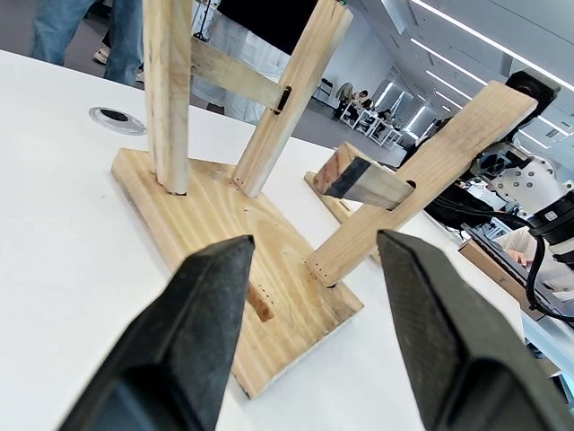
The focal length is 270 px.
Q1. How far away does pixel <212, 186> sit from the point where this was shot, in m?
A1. 0.282 meters.

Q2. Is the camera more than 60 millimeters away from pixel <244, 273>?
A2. Yes.

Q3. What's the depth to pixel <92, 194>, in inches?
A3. 9.1 inches.

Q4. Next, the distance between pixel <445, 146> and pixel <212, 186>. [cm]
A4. 22.1 centimeters.

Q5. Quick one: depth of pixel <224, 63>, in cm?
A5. 21.2 centimeters.

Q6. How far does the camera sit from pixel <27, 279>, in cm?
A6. 15.9 centimeters.

